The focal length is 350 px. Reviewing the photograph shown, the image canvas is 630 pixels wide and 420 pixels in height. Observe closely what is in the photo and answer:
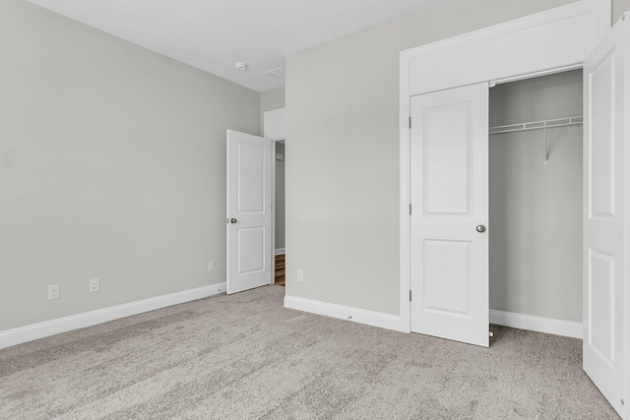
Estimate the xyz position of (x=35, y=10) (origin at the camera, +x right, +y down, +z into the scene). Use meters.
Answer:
(-2.35, -1.68, 2.94)

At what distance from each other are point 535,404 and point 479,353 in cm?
66

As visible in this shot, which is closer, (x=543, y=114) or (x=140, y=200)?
(x=543, y=114)

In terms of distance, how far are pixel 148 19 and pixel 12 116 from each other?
4.56 feet

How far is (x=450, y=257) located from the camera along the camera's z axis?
9.28ft

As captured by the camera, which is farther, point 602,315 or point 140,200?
point 140,200

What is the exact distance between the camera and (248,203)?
4.66m

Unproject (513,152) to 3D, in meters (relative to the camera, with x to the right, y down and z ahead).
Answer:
(1.78, -0.51, 3.13)

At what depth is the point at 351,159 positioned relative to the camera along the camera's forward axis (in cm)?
341

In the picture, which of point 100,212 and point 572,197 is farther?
point 100,212

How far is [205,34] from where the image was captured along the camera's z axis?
11.3 feet

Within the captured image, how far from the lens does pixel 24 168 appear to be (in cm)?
286

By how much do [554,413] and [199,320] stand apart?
2.83 m

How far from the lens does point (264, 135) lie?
513 centimetres

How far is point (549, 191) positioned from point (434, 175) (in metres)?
1.01

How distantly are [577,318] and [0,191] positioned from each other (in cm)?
470

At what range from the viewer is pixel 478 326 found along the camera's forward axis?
2.69m

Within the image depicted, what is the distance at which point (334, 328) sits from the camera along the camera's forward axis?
3141 millimetres

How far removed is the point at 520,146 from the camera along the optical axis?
3094 millimetres

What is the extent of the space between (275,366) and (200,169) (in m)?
2.78

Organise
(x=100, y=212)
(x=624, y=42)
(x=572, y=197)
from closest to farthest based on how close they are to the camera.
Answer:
1. (x=624, y=42)
2. (x=572, y=197)
3. (x=100, y=212)

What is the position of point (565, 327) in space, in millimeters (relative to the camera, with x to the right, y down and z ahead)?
(2049, 958, 2857)

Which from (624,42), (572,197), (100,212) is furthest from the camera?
(100,212)
